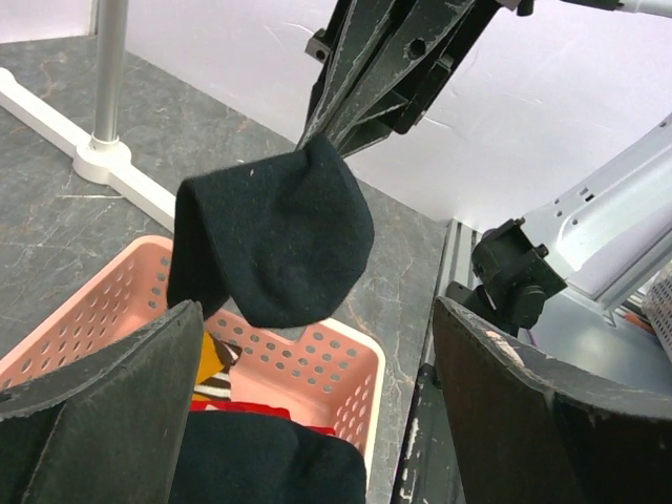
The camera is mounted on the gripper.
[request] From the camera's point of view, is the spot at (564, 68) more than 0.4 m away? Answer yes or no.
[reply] Yes
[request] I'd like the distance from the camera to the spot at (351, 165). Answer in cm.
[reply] Approx. 81.0 cm
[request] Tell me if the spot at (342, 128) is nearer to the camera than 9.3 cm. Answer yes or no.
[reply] No
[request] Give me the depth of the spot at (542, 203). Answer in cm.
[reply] Approx. 75.9 cm
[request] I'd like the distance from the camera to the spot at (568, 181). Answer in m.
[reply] Approx. 0.732 m
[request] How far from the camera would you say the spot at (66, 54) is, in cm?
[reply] Approx. 68.5 cm
